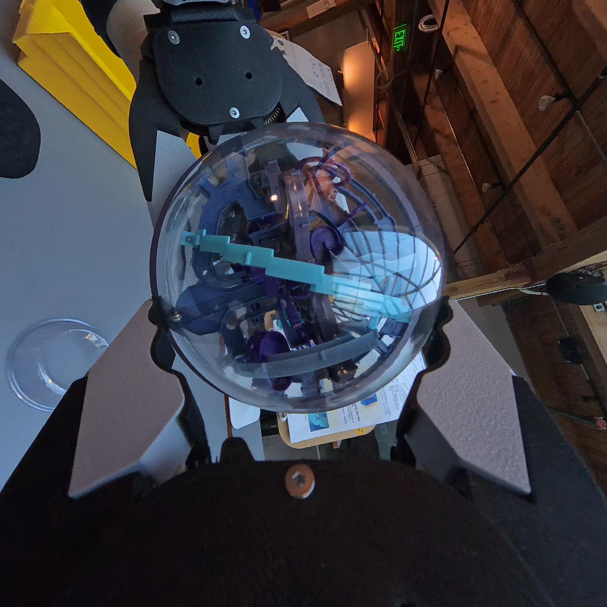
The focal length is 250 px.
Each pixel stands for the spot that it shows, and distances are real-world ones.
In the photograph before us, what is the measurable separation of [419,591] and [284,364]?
0.078m

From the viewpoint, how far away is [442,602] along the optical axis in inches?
1.46

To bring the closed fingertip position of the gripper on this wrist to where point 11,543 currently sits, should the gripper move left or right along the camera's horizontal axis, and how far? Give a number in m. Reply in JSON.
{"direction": "left", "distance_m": 0.051}

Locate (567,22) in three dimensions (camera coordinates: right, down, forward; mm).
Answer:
(2304, -2450, 2221)

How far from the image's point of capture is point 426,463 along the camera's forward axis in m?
0.066

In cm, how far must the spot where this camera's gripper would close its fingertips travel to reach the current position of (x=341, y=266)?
4.4

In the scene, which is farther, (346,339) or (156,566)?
(346,339)

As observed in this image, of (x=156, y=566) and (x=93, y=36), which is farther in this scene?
(x=93, y=36)

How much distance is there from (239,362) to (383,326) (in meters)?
0.069

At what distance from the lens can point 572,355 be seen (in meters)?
2.907

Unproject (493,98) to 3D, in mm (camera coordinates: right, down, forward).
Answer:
(2300, -2472, 3075)

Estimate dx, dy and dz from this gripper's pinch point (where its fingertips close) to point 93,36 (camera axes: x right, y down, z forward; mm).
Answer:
(-369, -458, 297)

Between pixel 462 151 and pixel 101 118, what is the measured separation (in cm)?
539.8

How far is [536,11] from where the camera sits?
246.6 cm

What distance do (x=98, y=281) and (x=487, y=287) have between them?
319.8cm

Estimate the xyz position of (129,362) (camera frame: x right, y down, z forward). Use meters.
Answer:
(-0.056, 0.019, 0.082)

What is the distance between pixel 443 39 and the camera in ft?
12.836

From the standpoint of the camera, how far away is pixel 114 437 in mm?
62

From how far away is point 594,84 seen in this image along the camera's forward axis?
1.702 m

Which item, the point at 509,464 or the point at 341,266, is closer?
the point at 509,464

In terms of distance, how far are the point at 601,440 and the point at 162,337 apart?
4.738 m

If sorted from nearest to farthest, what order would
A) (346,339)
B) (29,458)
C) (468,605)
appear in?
(468,605) → (29,458) → (346,339)

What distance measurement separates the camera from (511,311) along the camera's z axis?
3.698m

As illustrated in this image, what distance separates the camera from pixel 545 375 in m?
3.428

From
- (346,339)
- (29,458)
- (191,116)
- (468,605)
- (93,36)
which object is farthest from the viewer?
(93,36)

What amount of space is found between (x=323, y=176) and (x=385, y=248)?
4.6 cm

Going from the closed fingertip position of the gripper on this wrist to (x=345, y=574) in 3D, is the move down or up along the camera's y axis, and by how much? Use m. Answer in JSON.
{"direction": "down", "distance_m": 0.055}
